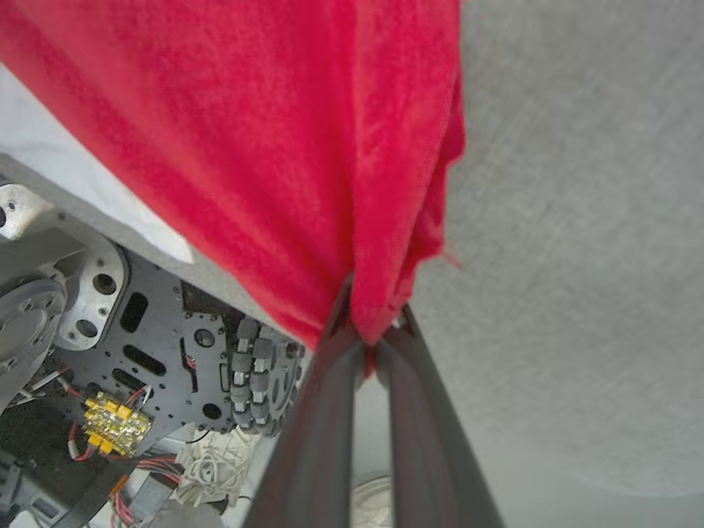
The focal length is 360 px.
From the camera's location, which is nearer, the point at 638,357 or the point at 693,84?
the point at 693,84

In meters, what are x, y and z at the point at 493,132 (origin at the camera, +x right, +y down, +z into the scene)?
(0.050, -0.046, 0.123)

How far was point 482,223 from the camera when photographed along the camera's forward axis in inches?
5.34

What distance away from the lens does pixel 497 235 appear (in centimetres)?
13.7

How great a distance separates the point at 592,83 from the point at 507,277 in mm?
74

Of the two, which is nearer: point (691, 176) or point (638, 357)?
point (691, 176)

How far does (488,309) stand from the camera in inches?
5.84

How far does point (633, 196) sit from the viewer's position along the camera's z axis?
124 millimetres

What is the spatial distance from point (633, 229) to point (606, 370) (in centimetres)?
6.5

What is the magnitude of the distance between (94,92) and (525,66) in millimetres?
156

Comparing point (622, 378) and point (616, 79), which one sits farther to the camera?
point (622, 378)

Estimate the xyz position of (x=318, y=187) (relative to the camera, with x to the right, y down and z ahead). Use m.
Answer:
(-0.012, -0.028, 0.128)

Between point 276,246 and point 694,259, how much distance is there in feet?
0.538

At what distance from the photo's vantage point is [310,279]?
138mm

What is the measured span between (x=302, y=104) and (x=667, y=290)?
159mm

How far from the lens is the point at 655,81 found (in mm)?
112

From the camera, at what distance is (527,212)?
0.431 ft

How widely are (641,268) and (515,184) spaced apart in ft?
0.205

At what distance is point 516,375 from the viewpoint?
157 mm

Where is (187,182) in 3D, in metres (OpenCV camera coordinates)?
(-0.064, -0.032, 0.139)

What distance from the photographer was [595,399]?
157 millimetres
